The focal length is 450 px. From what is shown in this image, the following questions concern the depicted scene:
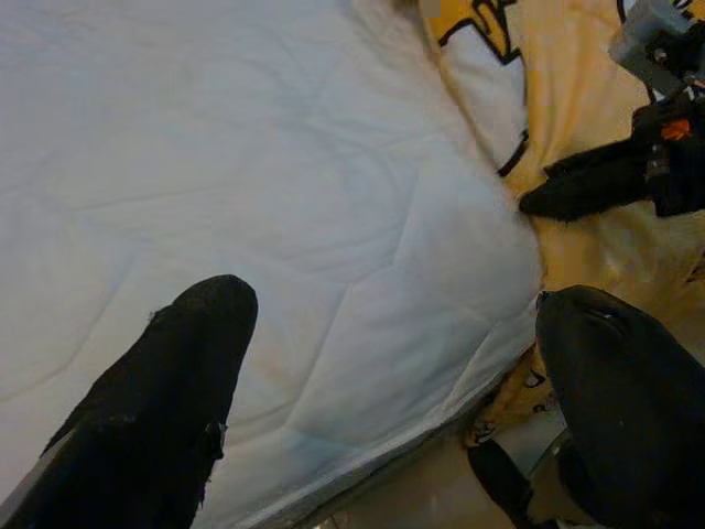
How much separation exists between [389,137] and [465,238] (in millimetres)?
94

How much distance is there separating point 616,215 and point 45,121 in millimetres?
416

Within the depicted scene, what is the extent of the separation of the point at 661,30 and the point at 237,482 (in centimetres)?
31.6

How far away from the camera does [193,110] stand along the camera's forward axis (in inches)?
13.20

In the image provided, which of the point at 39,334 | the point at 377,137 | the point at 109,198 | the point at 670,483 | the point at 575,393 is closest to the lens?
the point at 670,483

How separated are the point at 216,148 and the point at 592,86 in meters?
0.280

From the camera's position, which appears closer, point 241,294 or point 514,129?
point 241,294

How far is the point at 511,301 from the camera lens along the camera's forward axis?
0.306m

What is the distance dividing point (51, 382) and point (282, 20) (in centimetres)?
33.2

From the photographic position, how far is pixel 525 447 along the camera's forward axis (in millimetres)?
825

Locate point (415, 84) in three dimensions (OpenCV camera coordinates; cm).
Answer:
(4.8, -14.3, 35.9)

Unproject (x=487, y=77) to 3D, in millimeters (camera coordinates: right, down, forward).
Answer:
(97, -137, 331)

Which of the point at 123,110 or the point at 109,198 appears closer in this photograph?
the point at 109,198

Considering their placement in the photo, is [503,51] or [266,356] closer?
[266,356]

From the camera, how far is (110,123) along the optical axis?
0.326 meters

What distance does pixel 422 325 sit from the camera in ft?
0.932

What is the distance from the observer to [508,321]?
1.014ft

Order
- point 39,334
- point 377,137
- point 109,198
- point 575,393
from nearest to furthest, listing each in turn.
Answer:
point 575,393, point 39,334, point 109,198, point 377,137

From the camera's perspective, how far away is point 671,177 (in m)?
0.227

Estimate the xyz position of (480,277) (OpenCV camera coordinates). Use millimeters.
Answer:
(82, 8, 298)

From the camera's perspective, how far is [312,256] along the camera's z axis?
28.2 centimetres

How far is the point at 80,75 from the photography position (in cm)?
35.2

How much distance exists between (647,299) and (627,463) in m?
0.336
